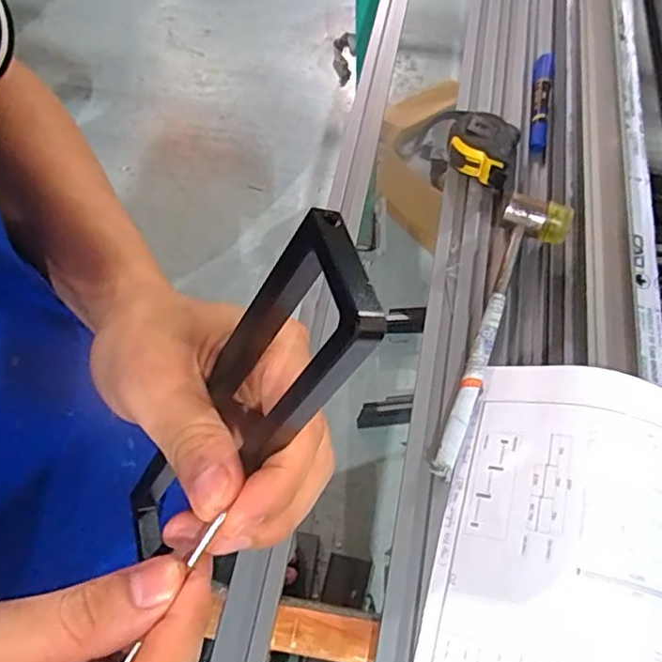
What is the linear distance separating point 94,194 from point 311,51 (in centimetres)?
184.7

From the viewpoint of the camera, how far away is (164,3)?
78.19 inches

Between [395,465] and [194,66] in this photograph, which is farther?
[194,66]

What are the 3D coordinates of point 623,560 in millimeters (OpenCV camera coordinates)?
(192, 149, 382)

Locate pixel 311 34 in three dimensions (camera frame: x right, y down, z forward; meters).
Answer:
(-0.065, -1.013, 1.970)

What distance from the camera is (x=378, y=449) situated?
1.370 metres

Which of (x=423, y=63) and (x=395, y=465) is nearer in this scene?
(x=395, y=465)

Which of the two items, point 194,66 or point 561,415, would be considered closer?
point 561,415

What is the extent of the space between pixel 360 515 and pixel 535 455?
0.926 meters

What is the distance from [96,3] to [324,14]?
30.90 inches

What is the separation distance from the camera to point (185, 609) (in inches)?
7.56

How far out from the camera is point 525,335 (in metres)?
0.523

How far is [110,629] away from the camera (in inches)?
7.44

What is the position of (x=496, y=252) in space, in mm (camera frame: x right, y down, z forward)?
(159, -76, 554)

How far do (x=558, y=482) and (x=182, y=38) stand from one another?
1.999m

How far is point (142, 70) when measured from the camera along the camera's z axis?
1.974m

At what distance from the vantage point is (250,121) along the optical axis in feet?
5.954

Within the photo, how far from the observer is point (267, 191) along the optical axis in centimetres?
173.7

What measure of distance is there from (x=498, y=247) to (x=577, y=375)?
0.525 feet

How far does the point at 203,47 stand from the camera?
1.956 metres

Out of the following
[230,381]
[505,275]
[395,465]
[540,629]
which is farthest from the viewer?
[395,465]

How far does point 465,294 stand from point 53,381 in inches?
13.91

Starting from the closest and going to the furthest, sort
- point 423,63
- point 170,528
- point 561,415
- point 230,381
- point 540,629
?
point 170,528 < point 230,381 < point 540,629 < point 561,415 < point 423,63
